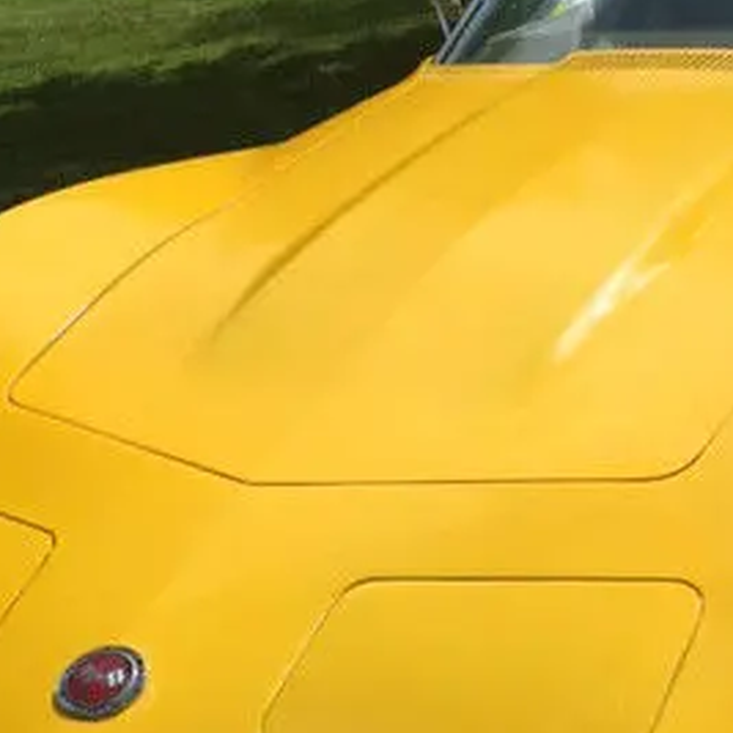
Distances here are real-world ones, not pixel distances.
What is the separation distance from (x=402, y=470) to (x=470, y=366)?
0.24 meters

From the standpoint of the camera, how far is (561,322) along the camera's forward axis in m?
2.69

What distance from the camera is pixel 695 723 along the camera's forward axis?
2045 millimetres

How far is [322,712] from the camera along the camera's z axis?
7.04ft

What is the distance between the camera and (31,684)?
226 centimetres

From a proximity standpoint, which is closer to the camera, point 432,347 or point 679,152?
point 432,347

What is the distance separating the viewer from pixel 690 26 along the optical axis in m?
3.86

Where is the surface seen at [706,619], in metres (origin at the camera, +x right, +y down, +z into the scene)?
(0.38, 0.28, 2.15)

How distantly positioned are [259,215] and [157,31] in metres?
9.39

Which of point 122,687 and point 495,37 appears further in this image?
point 495,37

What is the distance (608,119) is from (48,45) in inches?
367

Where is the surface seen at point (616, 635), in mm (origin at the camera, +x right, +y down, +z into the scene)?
(277, 298, 2147)

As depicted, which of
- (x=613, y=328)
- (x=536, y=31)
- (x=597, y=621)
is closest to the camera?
(x=597, y=621)

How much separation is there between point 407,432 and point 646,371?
0.32 metres

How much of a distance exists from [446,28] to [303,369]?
1.97 metres

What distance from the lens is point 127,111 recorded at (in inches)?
384

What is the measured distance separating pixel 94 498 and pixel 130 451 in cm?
11

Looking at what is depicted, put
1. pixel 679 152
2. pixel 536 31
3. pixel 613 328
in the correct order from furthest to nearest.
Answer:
pixel 536 31 > pixel 679 152 > pixel 613 328

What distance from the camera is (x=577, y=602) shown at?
2190 mm

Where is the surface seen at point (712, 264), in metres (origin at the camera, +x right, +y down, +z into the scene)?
(0.49, -0.14, 2.77)

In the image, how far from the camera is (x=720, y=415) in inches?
95.4

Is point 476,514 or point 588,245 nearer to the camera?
point 476,514

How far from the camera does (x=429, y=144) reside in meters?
3.46
